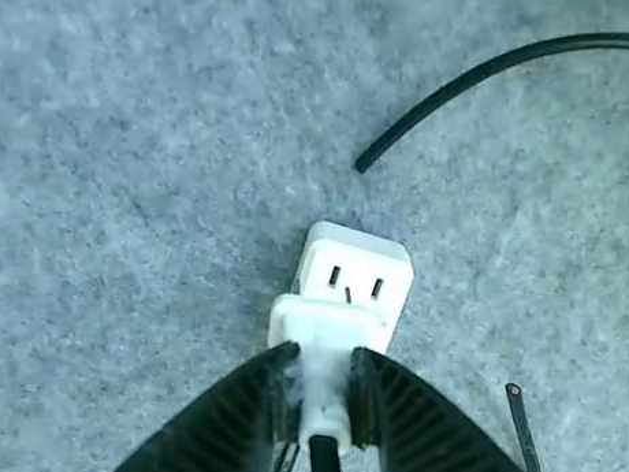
**Need depth of the surface at 465,190 from the camera.
[a] 0.045 m [b] 0.090 m [c] 0.023 m [d] 0.180 m**
[d]

**Find the real distance, not the image one, between the surface at 614,211 and the surface at 602,125.
[a] 0.053 m [b] 0.027 m**
[b]

**Which one is closer to the lens, the surface at 361,352 or the surface at 602,125, in this image?
[a] the surface at 361,352 [b] the surface at 602,125**
[a]

